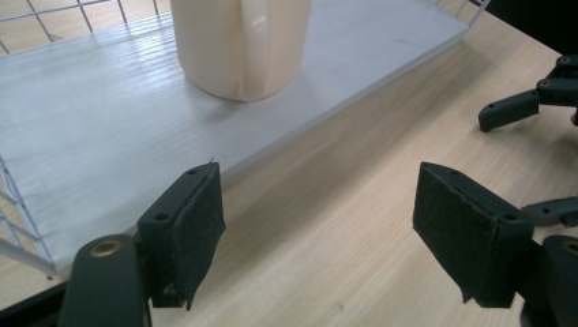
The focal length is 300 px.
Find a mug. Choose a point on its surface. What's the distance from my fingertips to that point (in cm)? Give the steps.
Where the fingertips would meet: pixel (314, 183), depth ~ 11.4 cm
Mug: pixel (250, 60), depth ~ 14.2 cm
Ahead = object depth - fingertip depth = 14.2 - 11.4 = 2.8 cm
Right of the fingertips ~ -2.8 cm
Down from the fingertips ~ -5.7 cm
Total distance = sqrt(ahead**2 + right**2 + down**2) = sqrt(2.8**2 + (-2.8)**2 + (-5.7)**2) = 6.9 cm
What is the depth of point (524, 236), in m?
0.06
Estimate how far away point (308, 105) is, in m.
0.21
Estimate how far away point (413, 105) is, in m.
0.25
